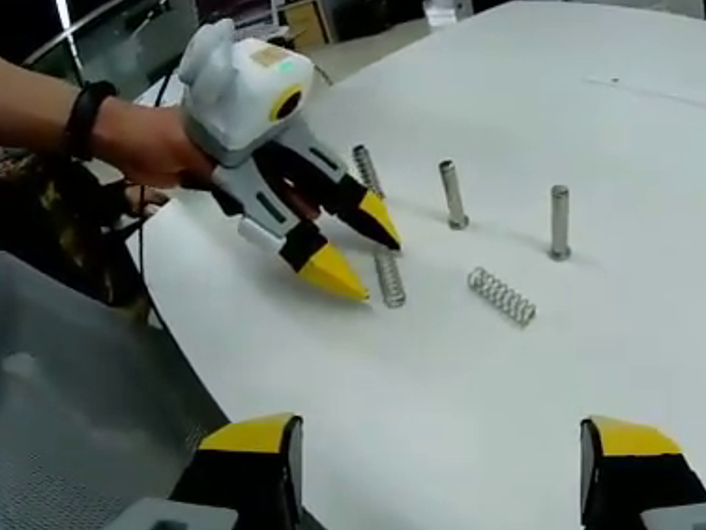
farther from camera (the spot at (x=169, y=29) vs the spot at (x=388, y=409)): The spot at (x=169, y=29).
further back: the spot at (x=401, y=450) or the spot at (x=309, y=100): The spot at (x=309, y=100).
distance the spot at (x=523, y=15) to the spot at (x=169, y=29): 5722 millimetres.
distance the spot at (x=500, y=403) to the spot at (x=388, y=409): 66 millimetres.
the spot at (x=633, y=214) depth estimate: 252 millimetres.
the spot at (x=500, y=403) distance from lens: 201 millimetres.
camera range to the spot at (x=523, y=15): 781 millimetres.
